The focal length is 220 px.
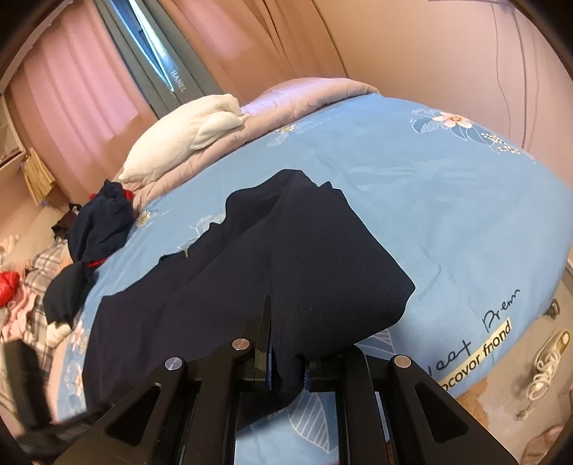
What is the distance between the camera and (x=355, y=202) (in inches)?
11.66

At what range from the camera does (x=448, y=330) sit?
14.3cm

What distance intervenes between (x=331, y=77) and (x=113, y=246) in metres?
1.597

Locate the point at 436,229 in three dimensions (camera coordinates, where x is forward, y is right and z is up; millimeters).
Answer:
(212, 172, 19)

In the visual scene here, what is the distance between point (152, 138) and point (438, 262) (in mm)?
897

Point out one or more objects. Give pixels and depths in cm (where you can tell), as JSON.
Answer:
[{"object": "shoe", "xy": [548, 357]}, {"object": "white pillow", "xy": [186, 140], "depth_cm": 64.5}, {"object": "lilac quilt", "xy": [304, 96], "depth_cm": 66.3}, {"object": "sheet", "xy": [429, 200], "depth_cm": 24.1}, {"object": "garment", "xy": [286, 258]}]

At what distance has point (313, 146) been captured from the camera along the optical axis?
0.476m

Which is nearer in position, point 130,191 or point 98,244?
point 98,244

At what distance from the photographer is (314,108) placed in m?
0.670

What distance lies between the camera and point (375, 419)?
0.043 metres

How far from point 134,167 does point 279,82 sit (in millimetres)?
1052

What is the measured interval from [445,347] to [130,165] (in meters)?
1.008

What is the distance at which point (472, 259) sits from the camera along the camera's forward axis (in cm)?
16.8

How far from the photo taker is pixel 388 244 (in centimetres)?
23.0

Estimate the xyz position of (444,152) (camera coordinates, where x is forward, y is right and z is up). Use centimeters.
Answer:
(28.5, 27.3, 16.1)

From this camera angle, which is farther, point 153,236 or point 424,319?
point 153,236

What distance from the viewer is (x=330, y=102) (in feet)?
2.178

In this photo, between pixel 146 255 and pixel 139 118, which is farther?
pixel 139 118
